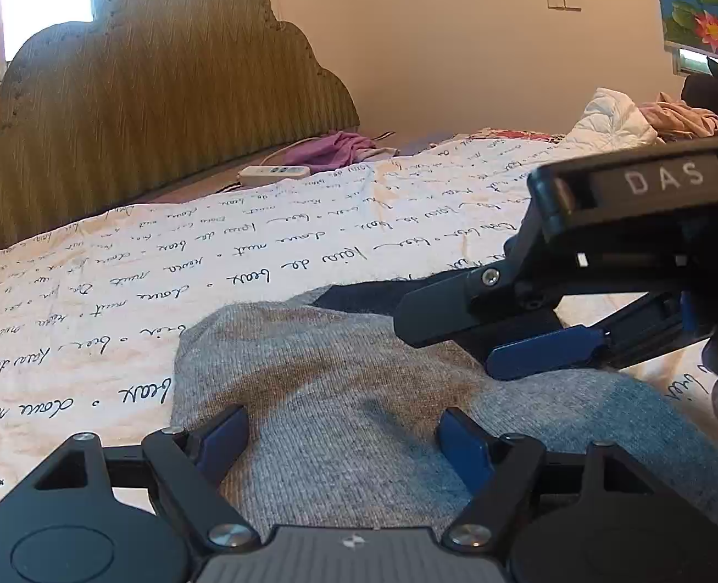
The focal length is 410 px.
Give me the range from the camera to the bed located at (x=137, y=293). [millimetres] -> 325 mm
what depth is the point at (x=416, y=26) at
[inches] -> 71.5 in
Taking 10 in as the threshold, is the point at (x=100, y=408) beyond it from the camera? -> no
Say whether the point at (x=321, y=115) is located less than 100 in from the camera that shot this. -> yes
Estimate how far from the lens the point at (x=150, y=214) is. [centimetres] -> 56.6 cm
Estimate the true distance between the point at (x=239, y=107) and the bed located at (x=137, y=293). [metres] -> 1.205 m
